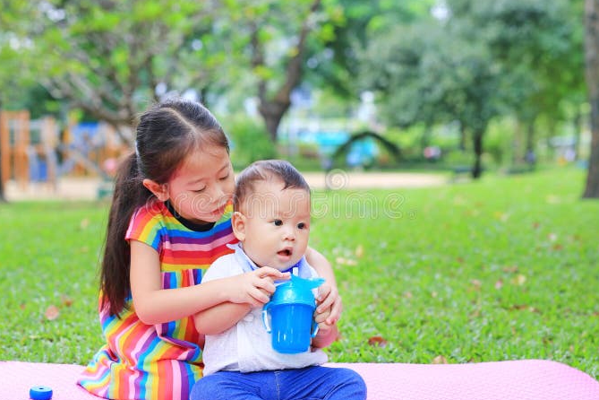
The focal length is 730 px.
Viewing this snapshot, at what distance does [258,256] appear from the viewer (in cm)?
241

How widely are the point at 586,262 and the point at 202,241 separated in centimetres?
405

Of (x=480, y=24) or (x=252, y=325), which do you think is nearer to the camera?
(x=252, y=325)

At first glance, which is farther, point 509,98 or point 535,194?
point 509,98

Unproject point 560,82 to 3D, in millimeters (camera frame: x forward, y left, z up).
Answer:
(22201, -7813, 3506)

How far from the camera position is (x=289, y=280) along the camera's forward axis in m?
2.29

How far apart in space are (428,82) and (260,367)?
16.5 meters

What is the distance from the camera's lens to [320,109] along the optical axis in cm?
3796

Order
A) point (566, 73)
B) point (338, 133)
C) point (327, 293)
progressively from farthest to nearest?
1. point (338, 133)
2. point (566, 73)
3. point (327, 293)

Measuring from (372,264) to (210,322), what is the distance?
3.31 meters

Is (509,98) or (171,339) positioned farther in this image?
(509,98)

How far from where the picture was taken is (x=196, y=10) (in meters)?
9.35

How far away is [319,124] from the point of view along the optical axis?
42.3m

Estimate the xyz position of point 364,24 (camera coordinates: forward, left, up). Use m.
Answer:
(24.41, -2.17, 5.82)

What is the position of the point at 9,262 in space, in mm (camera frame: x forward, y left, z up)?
(5890, 2346, -504)

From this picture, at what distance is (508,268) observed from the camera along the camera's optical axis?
5.54 m

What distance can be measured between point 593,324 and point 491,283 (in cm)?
97

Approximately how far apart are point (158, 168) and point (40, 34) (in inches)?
321

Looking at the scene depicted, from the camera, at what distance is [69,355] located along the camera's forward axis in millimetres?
3640

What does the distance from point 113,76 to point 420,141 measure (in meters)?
18.0

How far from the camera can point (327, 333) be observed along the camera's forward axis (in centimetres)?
244

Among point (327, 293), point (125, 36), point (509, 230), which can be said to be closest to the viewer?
point (327, 293)

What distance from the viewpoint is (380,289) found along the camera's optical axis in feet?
16.2
